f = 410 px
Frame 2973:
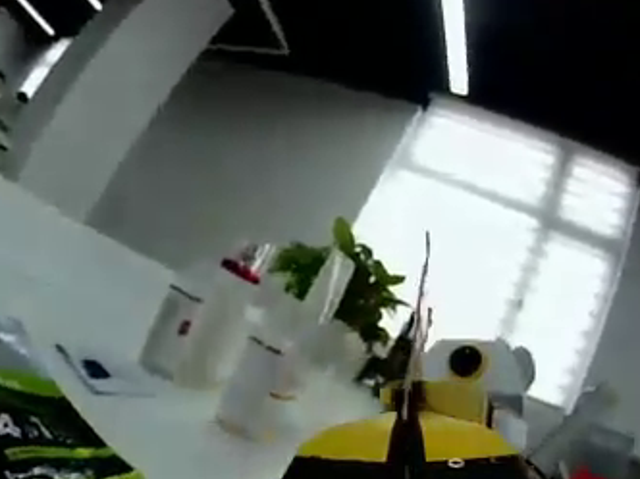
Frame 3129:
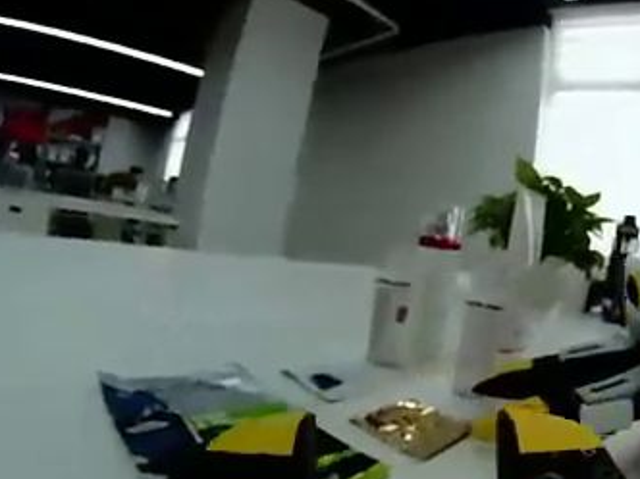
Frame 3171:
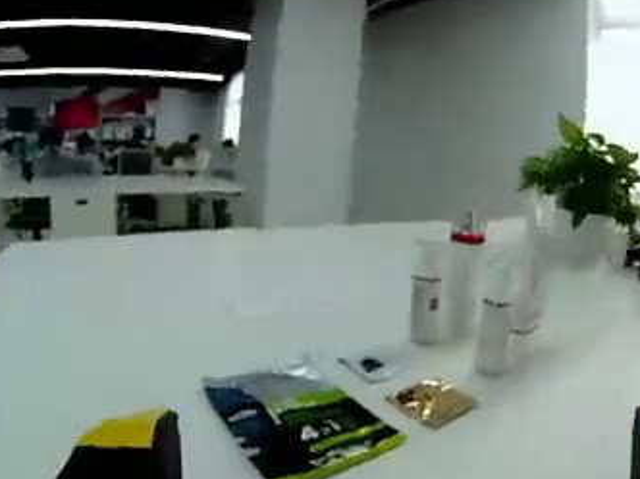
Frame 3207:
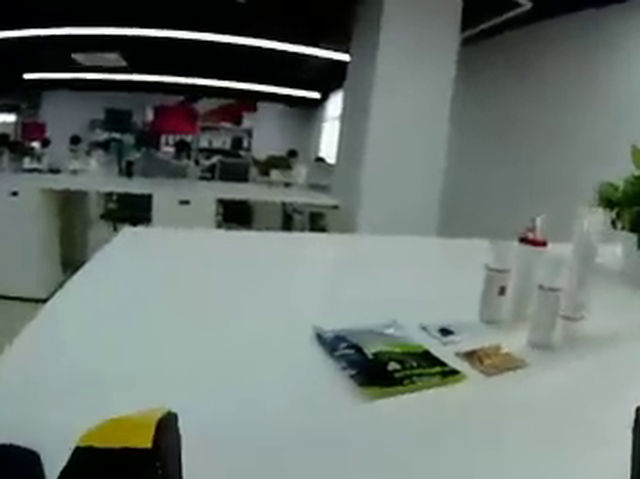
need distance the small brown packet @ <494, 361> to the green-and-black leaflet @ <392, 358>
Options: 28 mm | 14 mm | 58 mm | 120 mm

120 mm

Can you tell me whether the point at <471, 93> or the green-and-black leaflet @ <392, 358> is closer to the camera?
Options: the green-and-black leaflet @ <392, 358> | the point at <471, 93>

the green-and-black leaflet @ <392, 358>

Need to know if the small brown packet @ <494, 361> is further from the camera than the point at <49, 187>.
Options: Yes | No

No

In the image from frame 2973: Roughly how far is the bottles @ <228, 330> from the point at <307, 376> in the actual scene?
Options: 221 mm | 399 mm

399 mm

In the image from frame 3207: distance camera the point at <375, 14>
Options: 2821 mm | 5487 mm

2821 mm

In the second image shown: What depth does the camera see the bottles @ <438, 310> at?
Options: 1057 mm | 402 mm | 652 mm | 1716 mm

402 mm

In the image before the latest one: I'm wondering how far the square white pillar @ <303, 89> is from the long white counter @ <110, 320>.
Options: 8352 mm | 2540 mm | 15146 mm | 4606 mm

2540 mm

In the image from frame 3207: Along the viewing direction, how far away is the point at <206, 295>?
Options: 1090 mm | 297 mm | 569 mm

569 mm

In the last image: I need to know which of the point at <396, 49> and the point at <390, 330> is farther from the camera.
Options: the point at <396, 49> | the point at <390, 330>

the point at <396, 49>

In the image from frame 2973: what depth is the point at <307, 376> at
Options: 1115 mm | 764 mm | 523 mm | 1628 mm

764 mm

